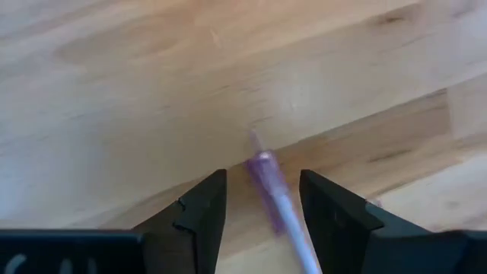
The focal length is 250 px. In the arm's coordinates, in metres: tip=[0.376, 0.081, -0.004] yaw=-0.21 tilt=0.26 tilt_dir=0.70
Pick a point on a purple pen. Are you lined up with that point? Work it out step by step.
Purple pen: pixel (275, 199)
Where the gripper would land: (262, 174)
Gap right in the picture ≈ 0.007 m
Gap up in the picture ≈ -0.013 m
Picture right, in the arm's axes = (cos(yaw), sin(yaw)) = (cos(-0.21), sin(-0.21)) = (0.978, -0.208)
Picture up, in the arm's axes = (-sin(yaw), cos(yaw)) = (0.208, 0.978)
Move = gap right × picture right + gap up × picture up = 0.007 × (0.978, -0.208) + (-0.013) × (0.208, 0.978) = (0.004, -0.014) m
New position = tip + move = (0.376, 0.081) + (0.004, -0.014) = (0.380, 0.067) m
Distance to move = √(0.004² + (-0.014)²) = 0.015 m
Lined up (within 0.02 m)? 0.015 < 0.02, so yes
